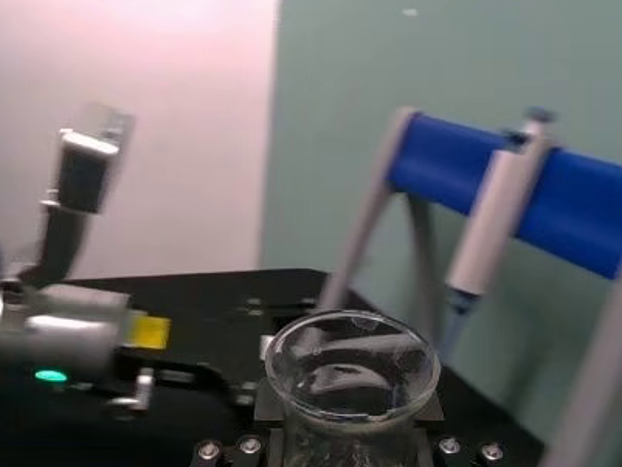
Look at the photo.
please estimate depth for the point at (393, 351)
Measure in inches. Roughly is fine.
6 inches

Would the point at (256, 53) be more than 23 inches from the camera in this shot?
Yes

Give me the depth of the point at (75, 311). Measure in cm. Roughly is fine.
36 centimetres

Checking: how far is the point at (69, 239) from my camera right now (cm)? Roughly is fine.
31 centimetres

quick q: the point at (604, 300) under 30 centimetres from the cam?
No

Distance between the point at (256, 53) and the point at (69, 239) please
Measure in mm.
789 millimetres

